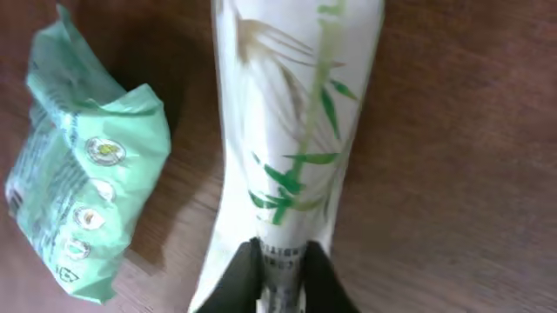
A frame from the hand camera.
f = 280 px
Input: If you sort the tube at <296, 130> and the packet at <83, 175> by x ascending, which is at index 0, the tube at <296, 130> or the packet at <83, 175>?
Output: the packet
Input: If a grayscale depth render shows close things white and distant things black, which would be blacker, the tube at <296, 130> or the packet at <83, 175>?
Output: the packet
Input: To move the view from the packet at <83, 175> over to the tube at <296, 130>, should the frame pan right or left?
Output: right
